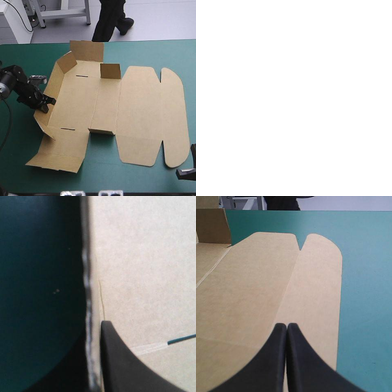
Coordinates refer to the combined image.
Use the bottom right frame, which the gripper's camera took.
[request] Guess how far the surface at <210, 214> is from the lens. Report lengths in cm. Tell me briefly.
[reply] The surface at <210, 214> lies at roughly 45.1 cm from the camera.
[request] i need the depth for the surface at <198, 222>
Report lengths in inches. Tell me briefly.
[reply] From the viewpoint of this photo, the surface at <198, 222> is 18.3 in away.
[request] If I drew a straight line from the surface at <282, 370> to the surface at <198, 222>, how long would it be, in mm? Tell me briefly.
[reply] A string stretched from the surface at <282, 370> to the surface at <198, 222> would measure 491 mm.
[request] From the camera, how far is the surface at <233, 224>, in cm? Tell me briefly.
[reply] The camera sees the surface at <233, 224> at a depth of 62.0 cm.
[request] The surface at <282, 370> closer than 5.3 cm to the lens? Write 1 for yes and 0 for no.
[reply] 0
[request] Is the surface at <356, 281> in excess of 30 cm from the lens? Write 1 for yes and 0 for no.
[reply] 1
